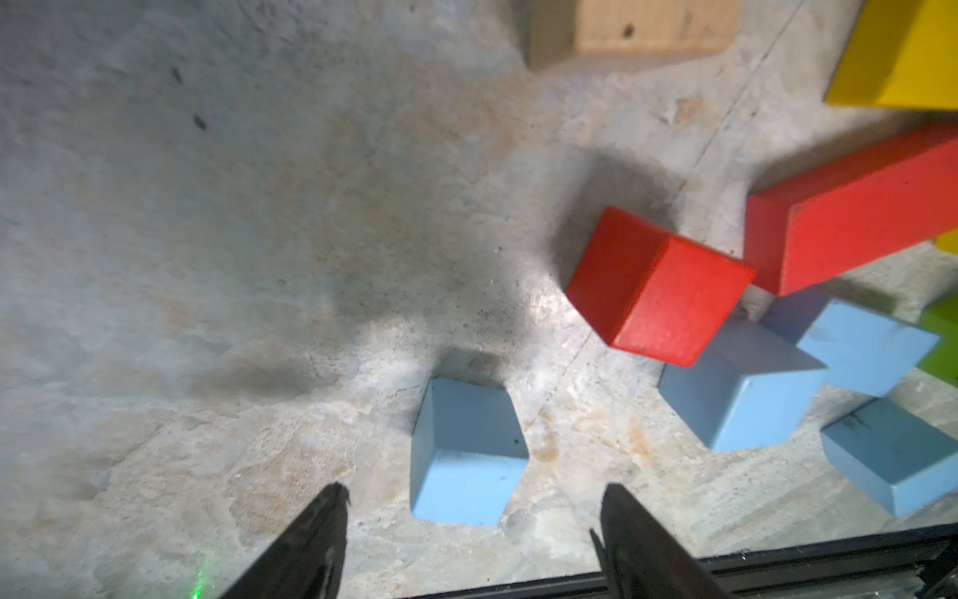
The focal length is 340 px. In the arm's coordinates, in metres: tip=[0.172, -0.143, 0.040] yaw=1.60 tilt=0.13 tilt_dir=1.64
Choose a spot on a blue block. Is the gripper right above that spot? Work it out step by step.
Blue block: at (470, 452)
Going straight down, the gripper lands at: (471, 480)
Offset right in the image: about 0.000 m
Offset up in the image: about 0.010 m
Image right, in the arm's axes = (cos(yaw), sin(yaw)) = (cos(1.60), sin(1.60)) = (-0.029, 1.000)
Image up, in the arm's axes = (-sin(yaw), cos(yaw)) = (-1.000, -0.029)
Move = offset right * image right + offset up * image up = 0.000 * (-0.029, 1.000) + 0.010 * (-1.000, -0.029) = (-0.010, 0.000) m
New position = tip + move = (0.172, -0.143) + (-0.010, 0.000) = (0.162, -0.143) m
Distance to move = sqrt((-0.010)^2 + 0.000^2) = 0.010 m
Lined up (within 0.02 m)? 0.010 < 0.02, so yes
